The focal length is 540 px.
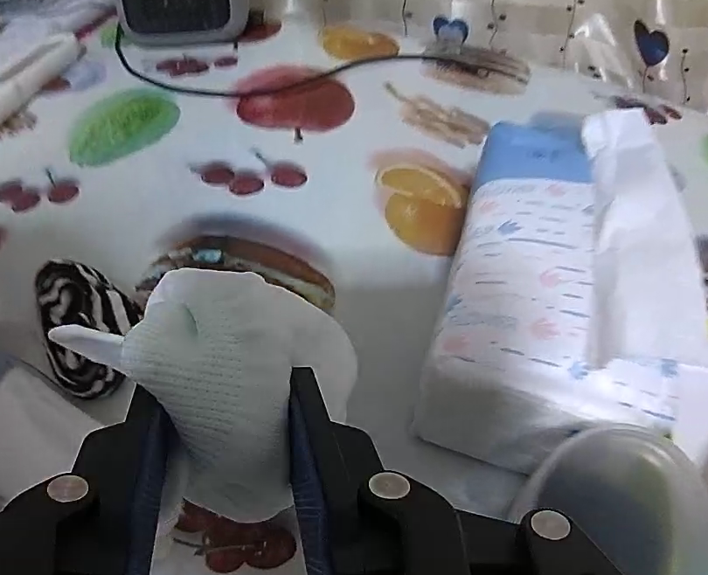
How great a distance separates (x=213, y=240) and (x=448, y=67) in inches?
10.16

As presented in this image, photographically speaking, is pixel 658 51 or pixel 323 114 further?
pixel 658 51

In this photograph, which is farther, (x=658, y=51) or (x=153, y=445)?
(x=658, y=51)

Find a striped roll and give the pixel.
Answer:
[84, 327]

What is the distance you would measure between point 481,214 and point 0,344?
8.84 inches

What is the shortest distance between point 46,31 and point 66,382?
19.19 inches

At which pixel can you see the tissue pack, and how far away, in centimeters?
[547,294], 16.6 centimeters

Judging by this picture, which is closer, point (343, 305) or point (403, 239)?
point (343, 305)

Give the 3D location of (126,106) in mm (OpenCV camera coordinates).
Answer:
(-166, -136, 358)

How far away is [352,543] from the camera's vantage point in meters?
0.074

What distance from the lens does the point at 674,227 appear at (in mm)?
170

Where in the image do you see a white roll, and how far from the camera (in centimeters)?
(15, 433), 17.1 centimeters

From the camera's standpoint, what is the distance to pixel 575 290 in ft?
0.543

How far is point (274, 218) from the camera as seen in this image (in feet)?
0.928

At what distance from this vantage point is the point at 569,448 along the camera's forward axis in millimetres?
142

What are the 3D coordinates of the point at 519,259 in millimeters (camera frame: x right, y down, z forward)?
(57, -9, 178)

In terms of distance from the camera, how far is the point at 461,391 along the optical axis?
0.553 feet

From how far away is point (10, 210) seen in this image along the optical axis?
0.914 ft

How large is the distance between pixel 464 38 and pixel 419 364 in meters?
0.411

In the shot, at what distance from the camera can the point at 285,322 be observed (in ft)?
0.407
